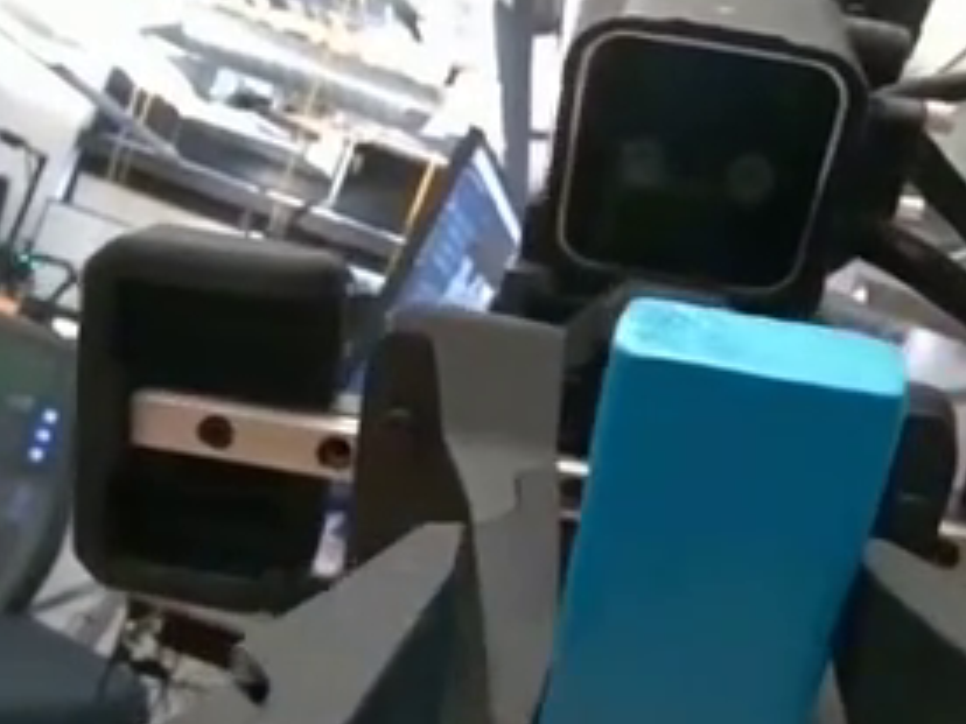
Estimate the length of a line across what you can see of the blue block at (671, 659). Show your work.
Real size: about 2.4 cm
Endpoints: (558, 636), (815, 690)
Size in the image = sqrt((815 - 558)^2 + (690 - 636)^2) = 263 px
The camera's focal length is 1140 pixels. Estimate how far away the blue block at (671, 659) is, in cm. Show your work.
Depth = focal length * real size / size in the image = 1140 * 2.4 / 263 = 10.4 cm
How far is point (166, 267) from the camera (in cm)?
17.9
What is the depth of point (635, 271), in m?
0.20
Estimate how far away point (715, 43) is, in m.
0.18
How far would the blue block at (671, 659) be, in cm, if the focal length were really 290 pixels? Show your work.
Depth = focal length * real size / size in the image = 290 * 2.4 / 263 = 2.6 cm
